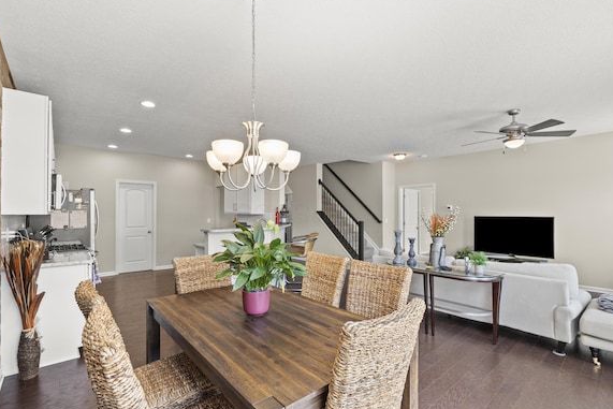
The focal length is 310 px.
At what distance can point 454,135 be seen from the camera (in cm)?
494

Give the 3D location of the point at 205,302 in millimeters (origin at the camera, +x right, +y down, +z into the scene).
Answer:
(-646, 625, 1950)

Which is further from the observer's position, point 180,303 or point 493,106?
point 493,106

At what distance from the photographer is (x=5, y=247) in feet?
8.38

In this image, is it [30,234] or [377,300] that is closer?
[377,300]

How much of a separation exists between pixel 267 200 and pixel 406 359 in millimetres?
5587

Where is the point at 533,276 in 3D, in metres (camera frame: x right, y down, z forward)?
(2.28, 0.73, 3.14)

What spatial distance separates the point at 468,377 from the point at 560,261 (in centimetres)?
415

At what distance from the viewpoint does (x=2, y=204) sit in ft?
7.64

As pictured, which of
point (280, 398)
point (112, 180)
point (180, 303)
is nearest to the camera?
point (280, 398)

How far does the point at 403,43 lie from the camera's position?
230 cm

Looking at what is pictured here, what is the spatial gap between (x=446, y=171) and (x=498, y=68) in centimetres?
436

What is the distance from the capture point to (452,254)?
6508 millimetres

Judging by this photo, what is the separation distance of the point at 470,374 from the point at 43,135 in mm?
4014

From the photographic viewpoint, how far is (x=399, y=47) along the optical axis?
7.74 ft

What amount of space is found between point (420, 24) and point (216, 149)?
158 cm

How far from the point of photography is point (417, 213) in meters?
7.50

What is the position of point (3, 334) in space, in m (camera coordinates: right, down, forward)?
(-2.38, 1.02, 2.37)

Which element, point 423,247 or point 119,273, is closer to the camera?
point 119,273

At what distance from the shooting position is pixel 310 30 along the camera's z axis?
213 centimetres

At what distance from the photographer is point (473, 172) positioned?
20.9 ft

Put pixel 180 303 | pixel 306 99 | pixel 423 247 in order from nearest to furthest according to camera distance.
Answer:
1. pixel 180 303
2. pixel 306 99
3. pixel 423 247

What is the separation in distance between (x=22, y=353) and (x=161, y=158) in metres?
4.96
